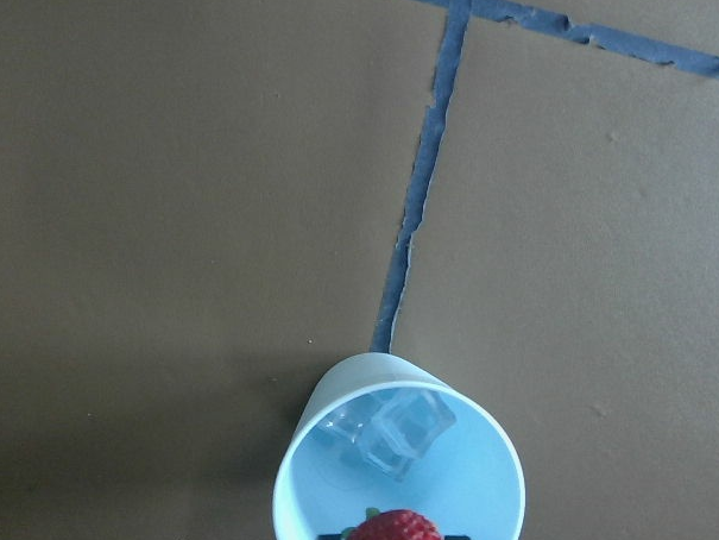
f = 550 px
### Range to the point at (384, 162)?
~24.1cm

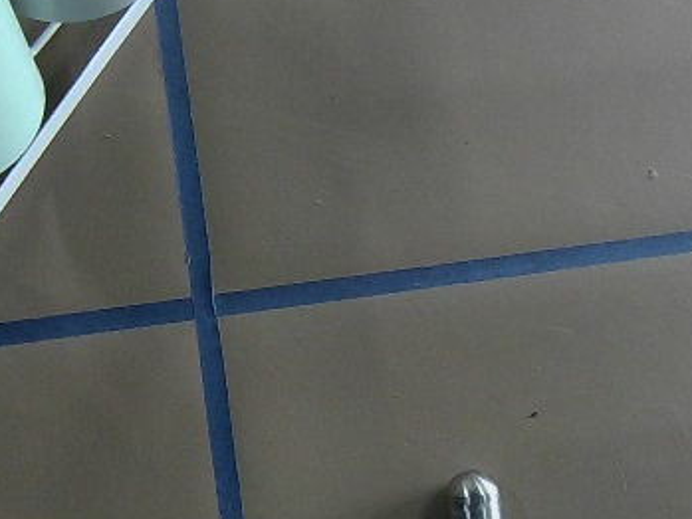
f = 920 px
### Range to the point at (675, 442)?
~40.3cm

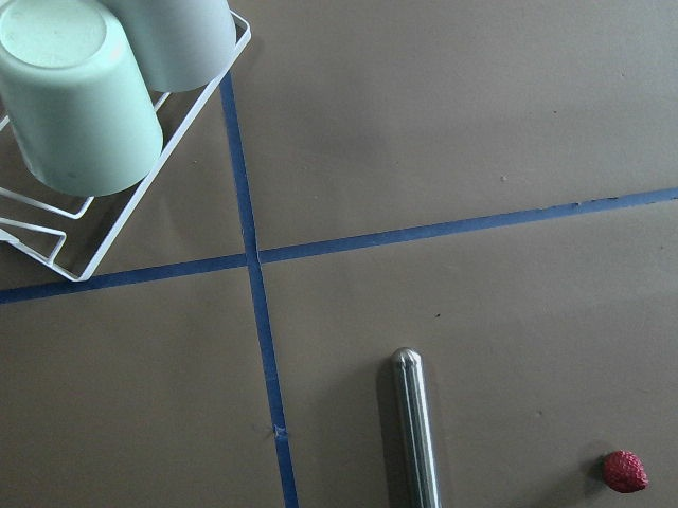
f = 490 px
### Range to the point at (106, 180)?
~26.5cm

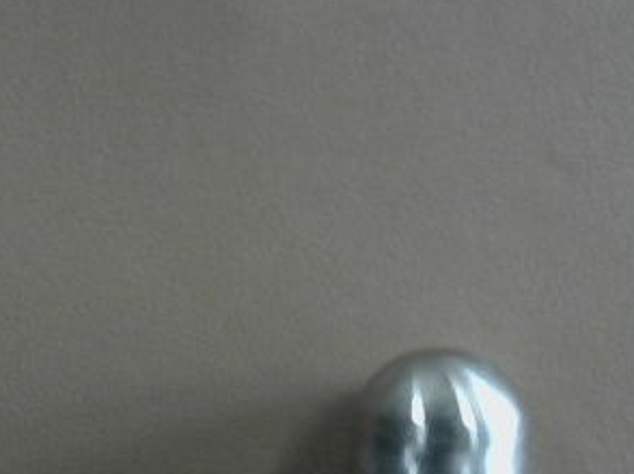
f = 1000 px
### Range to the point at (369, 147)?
~14.8cm

